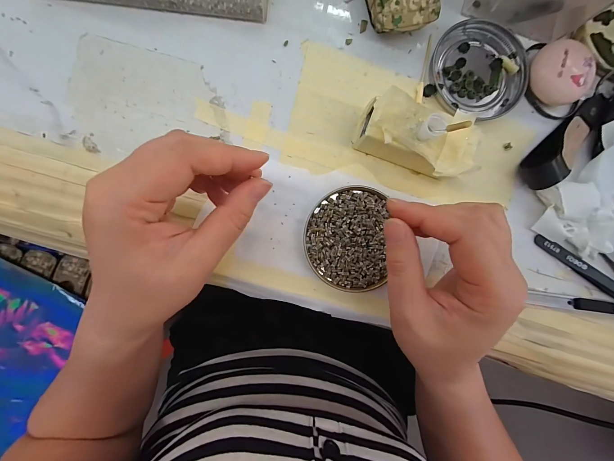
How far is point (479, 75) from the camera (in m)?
0.221
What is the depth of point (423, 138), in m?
0.180
